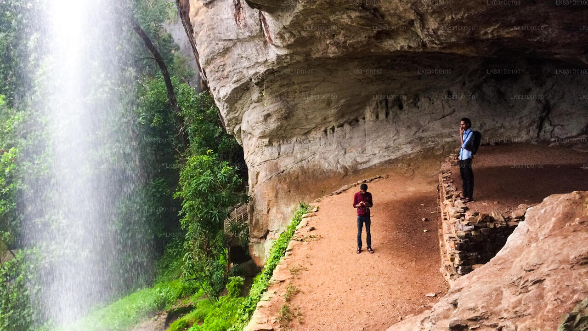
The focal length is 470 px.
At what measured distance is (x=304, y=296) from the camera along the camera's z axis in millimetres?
6277

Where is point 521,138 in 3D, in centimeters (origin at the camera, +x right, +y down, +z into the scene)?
(569, -68, 1175)

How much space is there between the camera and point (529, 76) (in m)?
12.0

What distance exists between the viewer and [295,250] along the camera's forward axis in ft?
26.5

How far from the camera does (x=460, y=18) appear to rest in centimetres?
834

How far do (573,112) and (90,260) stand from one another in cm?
1602

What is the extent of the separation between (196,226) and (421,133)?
21.7 feet

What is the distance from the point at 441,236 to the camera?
742cm

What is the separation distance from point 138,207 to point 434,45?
1311cm

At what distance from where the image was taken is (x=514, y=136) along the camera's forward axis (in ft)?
38.9

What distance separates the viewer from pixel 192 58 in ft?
89.0

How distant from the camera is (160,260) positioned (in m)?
18.3

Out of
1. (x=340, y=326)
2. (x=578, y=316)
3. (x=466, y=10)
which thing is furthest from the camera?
(x=466, y=10)

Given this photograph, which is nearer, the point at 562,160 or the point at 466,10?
the point at 466,10

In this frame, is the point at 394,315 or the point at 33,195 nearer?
the point at 394,315

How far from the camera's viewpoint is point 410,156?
41.8 feet

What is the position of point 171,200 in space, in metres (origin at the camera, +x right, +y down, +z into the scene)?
(-5.09, 1.44, 19.50)

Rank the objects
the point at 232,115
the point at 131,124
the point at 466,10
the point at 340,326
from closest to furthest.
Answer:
the point at 340,326 < the point at 466,10 < the point at 232,115 < the point at 131,124

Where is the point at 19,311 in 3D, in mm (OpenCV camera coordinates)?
(-8848, 4687, 15117)

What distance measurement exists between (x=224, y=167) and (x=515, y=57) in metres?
8.08

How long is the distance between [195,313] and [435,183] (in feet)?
23.1

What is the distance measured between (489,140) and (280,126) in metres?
5.95

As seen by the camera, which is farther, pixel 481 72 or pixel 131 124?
pixel 131 124
